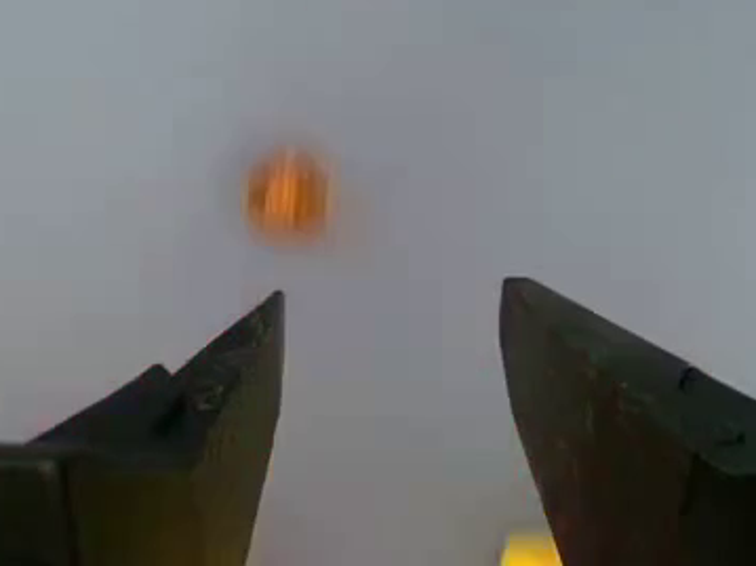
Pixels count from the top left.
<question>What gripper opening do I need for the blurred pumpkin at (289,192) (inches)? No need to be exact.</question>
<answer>1 in</answer>
